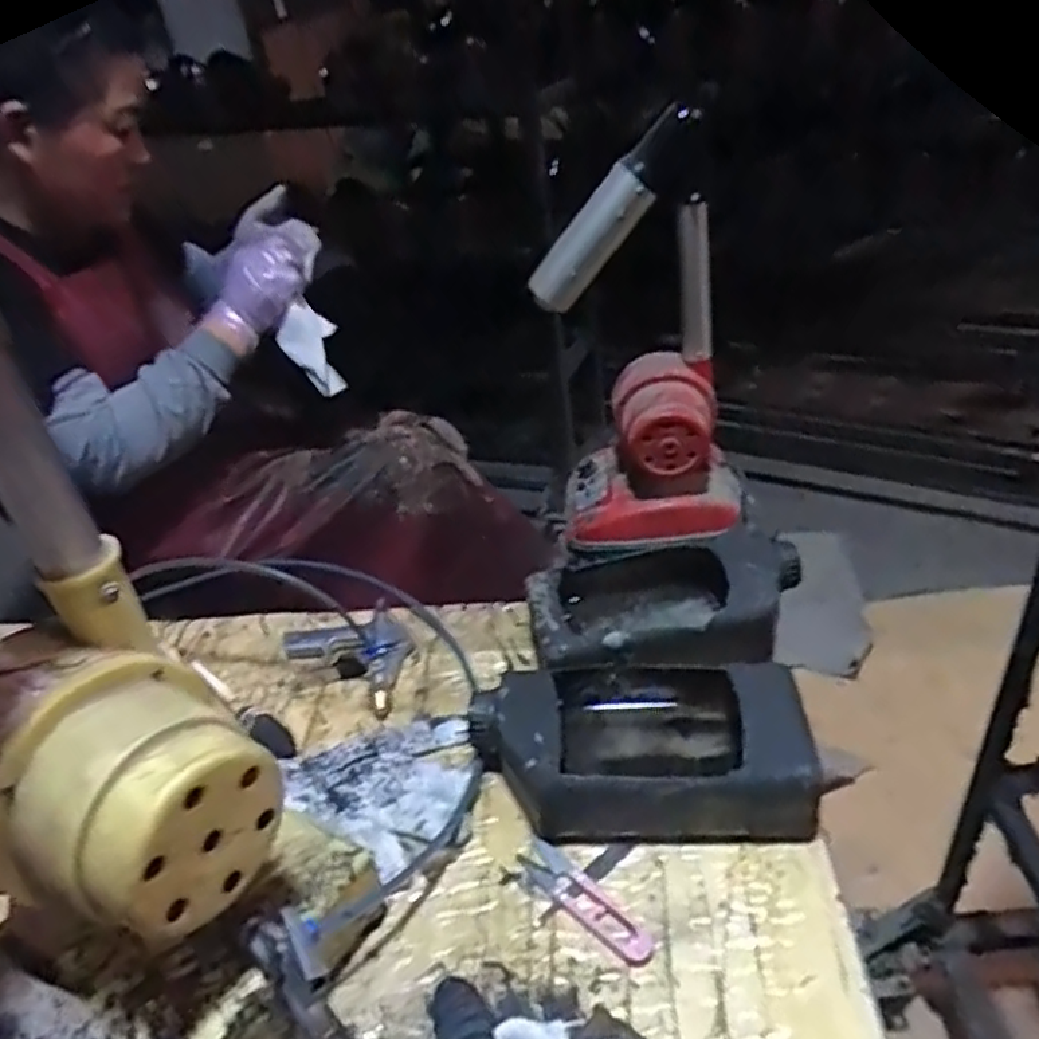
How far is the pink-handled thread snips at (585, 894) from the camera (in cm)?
51.6
